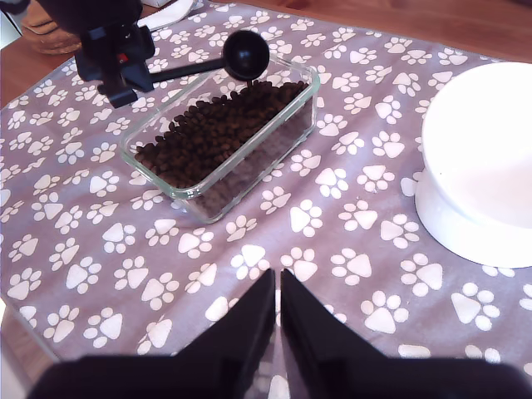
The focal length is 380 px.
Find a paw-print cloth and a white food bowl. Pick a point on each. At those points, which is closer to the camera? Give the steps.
Paw-print cloth: pixel (110, 272), depth ≈ 34.7 cm
White food bowl: pixel (474, 191), depth ≈ 27.3 cm
Compare the depths: 27.3 < 34.7
Closer: white food bowl
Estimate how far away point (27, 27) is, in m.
0.631
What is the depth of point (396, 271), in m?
0.296
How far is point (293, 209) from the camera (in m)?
0.344
